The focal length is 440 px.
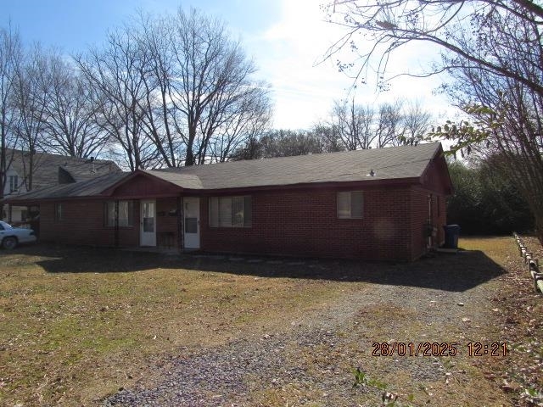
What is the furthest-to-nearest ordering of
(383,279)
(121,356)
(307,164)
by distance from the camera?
(307,164) > (383,279) > (121,356)

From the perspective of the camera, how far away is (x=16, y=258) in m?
16.4

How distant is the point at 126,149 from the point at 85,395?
1446 inches

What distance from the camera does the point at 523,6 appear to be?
3404mm

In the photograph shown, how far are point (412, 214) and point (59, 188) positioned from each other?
19871 mm

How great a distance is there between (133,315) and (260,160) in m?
13.8

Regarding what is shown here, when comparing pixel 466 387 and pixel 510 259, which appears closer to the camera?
pixel 466 387

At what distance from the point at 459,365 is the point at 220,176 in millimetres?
14251

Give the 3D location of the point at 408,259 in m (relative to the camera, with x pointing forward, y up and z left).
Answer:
(12.77, -1.65, -4.01)

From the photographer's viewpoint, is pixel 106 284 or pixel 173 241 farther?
pixel 173 241

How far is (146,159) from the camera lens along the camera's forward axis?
39812 mm

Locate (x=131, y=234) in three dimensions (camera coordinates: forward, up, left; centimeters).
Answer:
(1917, -136, 613)

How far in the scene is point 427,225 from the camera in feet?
48.8

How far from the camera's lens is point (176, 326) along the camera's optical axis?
6637 millimetres

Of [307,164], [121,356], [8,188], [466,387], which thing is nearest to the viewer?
[466,387]

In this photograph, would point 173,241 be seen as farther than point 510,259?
Yes

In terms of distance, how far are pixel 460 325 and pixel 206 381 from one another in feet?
12.5

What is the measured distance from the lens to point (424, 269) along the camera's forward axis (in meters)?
11.7

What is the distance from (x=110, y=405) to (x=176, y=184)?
1230cm

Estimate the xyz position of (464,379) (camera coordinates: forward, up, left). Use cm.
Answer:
(431, -174, -191)

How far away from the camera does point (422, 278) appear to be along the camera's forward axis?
33.9 feet

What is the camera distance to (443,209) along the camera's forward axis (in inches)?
789

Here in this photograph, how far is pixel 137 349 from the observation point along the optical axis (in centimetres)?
556
